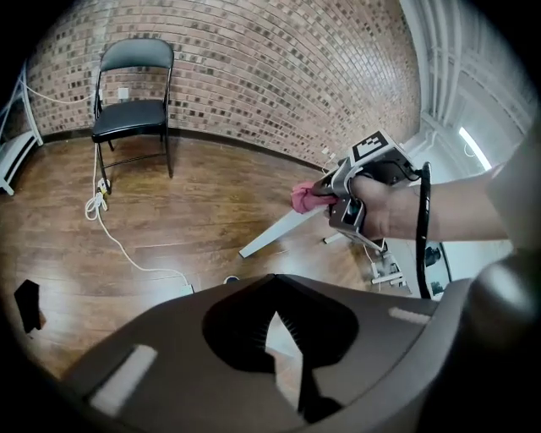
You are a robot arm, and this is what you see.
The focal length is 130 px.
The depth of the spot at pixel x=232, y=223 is 31.1 inches.
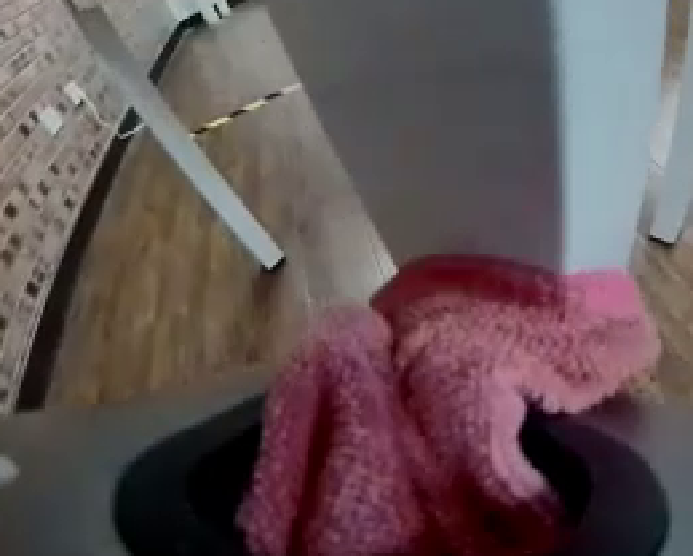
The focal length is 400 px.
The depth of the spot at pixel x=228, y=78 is 75.4 inches.
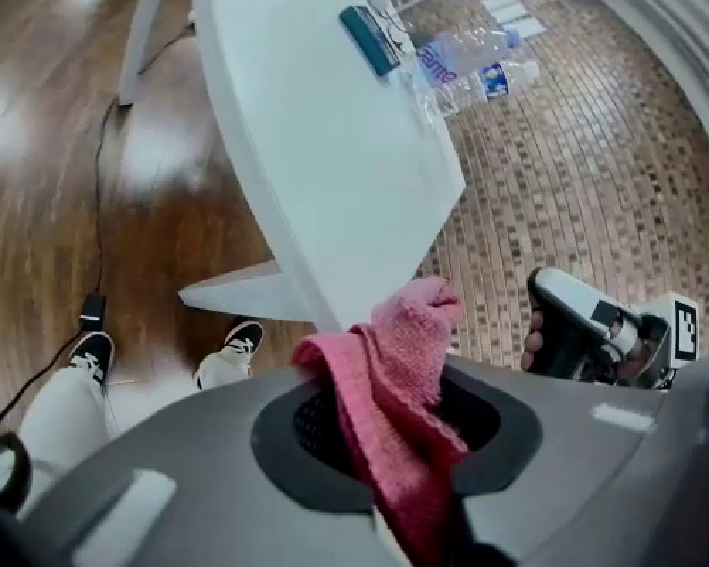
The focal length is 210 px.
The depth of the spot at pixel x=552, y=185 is 30.8 inches.
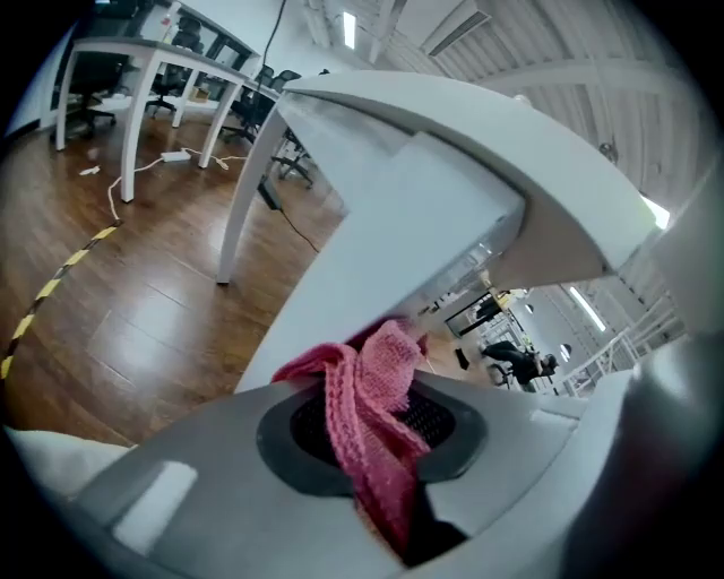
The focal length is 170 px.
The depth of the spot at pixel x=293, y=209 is 54.3 inches.
